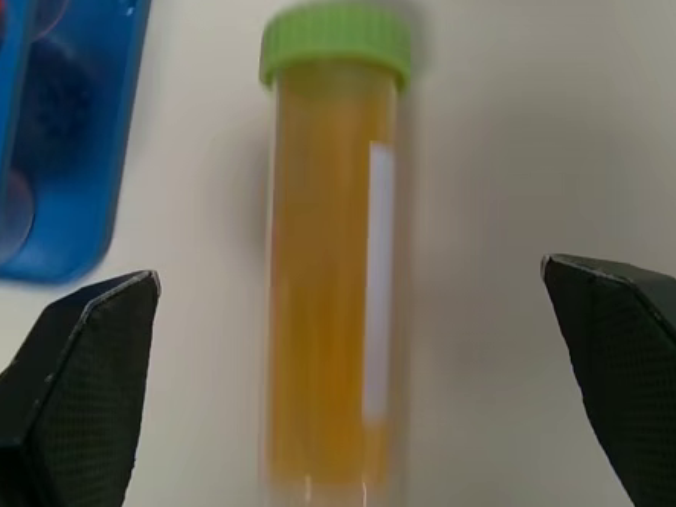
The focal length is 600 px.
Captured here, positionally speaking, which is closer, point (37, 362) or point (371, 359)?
point (37, 362)

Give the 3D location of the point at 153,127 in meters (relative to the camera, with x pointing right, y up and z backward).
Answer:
(-0.052, 0.036, -0.168)

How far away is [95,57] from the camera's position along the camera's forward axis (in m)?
0.158

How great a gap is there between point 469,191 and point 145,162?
88 millimetres

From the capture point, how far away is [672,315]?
75 mm

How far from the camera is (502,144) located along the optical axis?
0.156 metres

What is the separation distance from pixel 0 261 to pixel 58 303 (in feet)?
0.309

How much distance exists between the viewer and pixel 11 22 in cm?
12.1

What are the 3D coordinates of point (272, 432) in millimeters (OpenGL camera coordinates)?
(-15, -41, -138)

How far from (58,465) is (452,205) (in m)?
0.114

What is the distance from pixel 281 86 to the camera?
14.1cm

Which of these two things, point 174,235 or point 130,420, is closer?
point 130,420

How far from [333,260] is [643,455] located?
7.3 centimetres

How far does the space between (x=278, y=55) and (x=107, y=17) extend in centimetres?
5.5

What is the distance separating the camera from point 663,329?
0.241ft

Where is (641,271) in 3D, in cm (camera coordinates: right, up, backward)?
(4.2, -0.2, -8.6)

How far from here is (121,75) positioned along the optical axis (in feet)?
0.523

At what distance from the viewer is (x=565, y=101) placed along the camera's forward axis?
15.6cm

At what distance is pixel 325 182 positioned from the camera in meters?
0.135
